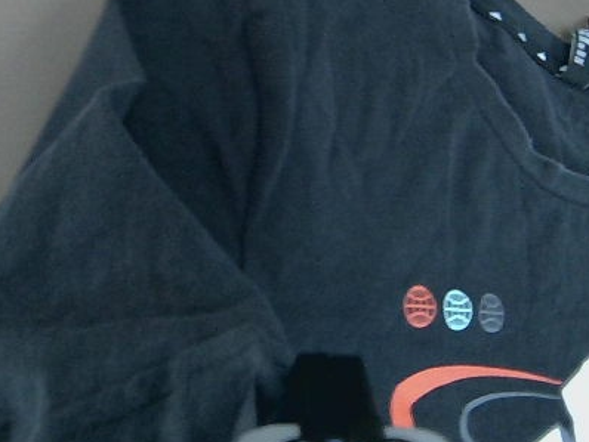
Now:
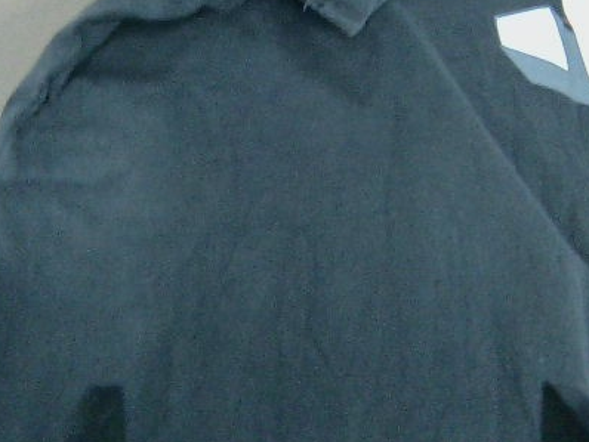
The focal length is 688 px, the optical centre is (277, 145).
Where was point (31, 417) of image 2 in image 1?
out of view
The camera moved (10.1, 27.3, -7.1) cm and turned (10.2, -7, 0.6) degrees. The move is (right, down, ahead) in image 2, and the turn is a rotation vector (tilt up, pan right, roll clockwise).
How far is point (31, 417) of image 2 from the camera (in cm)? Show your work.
Match in image 1: out of view, so can't triangulate
Depth by eye ≈ 20.5 cm
